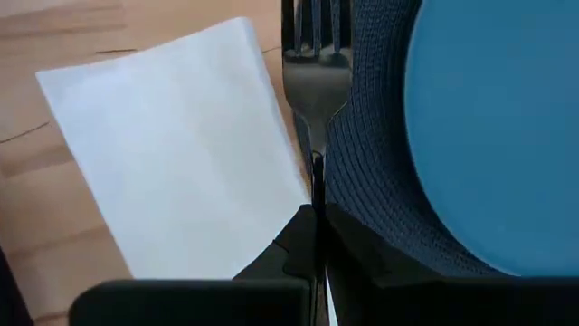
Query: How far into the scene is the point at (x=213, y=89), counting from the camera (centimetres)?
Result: I'd say 18.4 cm.
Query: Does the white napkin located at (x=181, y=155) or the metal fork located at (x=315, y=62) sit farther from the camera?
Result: The white napkin.
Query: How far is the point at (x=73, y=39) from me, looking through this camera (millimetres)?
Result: The point at (x=73, y=39) sits about 173 mm away.
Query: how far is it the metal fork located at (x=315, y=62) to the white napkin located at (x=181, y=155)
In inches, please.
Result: 4.8 in
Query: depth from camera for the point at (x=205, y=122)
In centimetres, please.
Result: Close to 18.4 cm.
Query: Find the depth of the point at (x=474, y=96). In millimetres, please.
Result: 213 mm from the camera.
